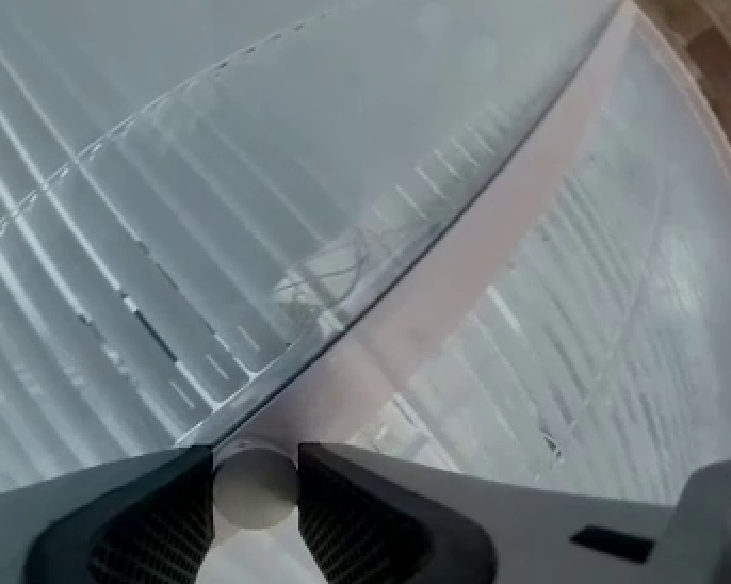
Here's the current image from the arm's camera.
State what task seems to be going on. grasping a small round knob
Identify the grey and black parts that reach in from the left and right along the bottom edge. They are the two jaws of the gripper.
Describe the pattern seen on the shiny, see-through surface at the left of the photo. parallel diagonal stripes
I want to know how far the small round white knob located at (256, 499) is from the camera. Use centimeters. 9.0 centimeters
